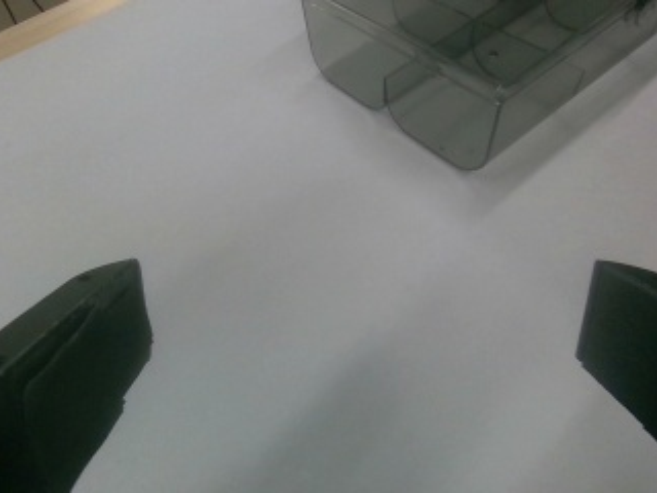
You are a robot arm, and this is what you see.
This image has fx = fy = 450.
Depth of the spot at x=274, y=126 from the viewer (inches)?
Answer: ~9.2 inches
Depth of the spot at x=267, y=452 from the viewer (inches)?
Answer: ~5.8 inches
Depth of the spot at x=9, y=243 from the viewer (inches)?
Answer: ~8.3 inches
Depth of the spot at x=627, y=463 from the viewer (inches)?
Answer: ~5.4 inches
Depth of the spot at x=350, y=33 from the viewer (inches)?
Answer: ~8.1 inches
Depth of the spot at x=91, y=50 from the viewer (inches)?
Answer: ~11.7 inches
